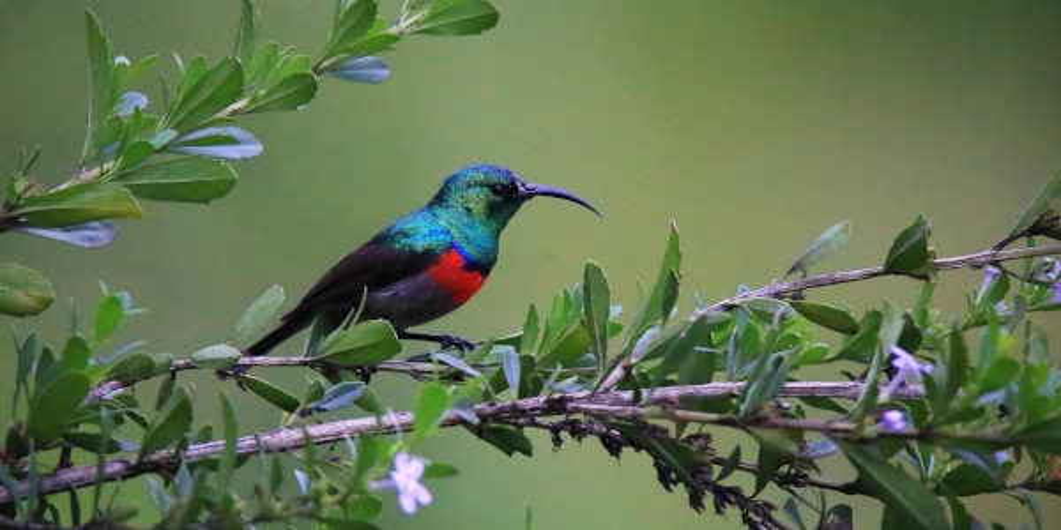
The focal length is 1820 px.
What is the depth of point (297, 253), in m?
0.689
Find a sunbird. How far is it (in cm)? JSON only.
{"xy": [421, 260], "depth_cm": 55.0}
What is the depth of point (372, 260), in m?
0.535
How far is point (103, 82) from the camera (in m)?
0.349
